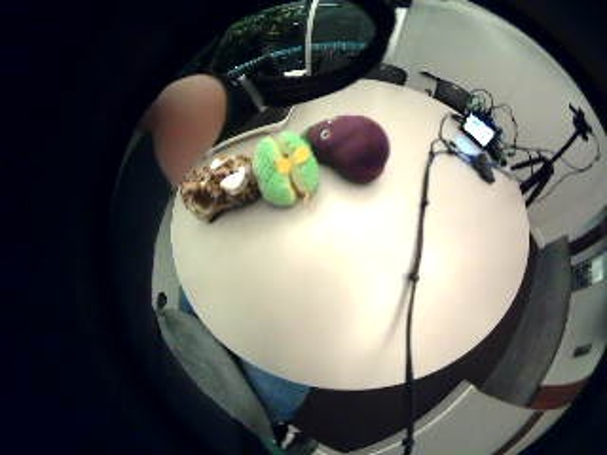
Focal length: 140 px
What's the depth to the spot at pixel [361, 146]? Give it in cm.
Answer: 17.5 cm from the camera.
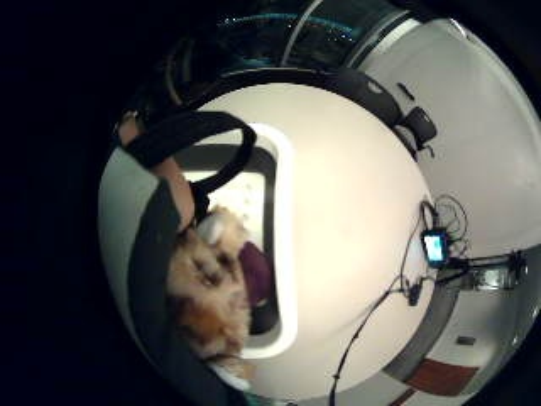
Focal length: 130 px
What's the depth to the spot at pixel [342, 225]? Give it in cm.
Answer: 30.2 cm from the camera.
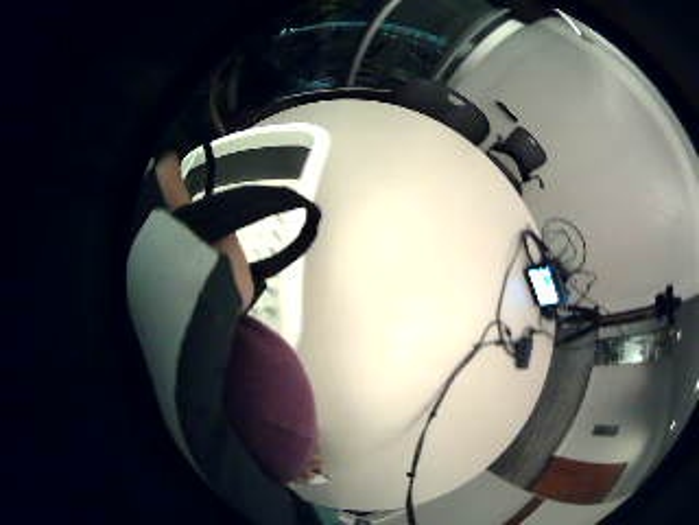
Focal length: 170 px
What's the depth to the spot at pixel [514, 302]? Give it in cm.
Answer: 34.8 cm from the camera.
